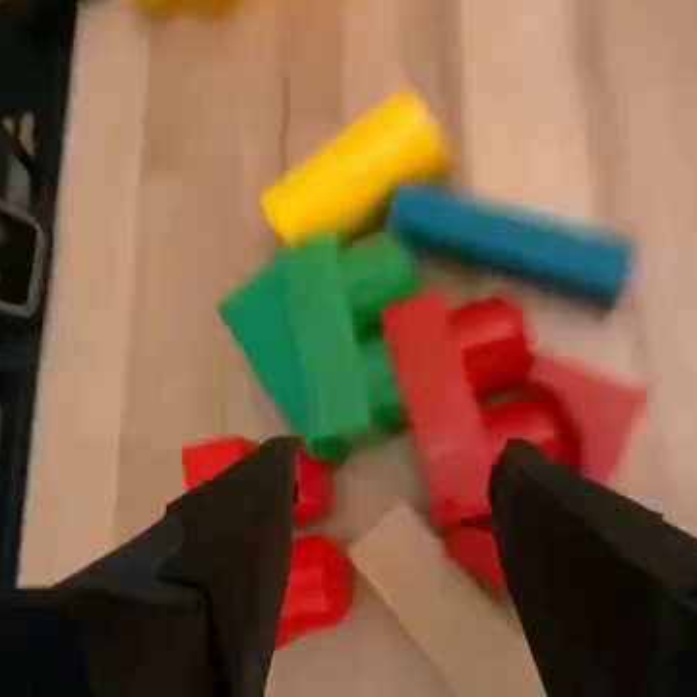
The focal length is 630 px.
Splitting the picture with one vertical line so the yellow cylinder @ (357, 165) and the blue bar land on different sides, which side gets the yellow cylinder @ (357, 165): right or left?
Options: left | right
left
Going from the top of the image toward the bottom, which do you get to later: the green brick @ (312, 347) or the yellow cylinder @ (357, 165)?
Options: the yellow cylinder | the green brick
the green brick
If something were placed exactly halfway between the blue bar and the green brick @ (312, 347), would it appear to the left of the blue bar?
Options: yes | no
yes
